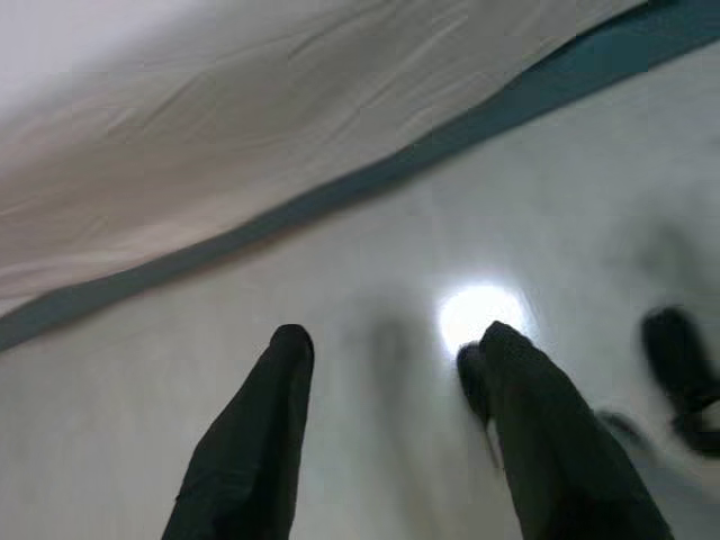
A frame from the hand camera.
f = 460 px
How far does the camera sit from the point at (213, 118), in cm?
32 cm.

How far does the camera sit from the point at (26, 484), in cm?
85 cm.

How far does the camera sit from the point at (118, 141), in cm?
31 cm.

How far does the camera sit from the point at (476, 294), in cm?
62 cm.

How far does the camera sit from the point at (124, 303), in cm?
82 cm.

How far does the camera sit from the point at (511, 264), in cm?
62 cm.

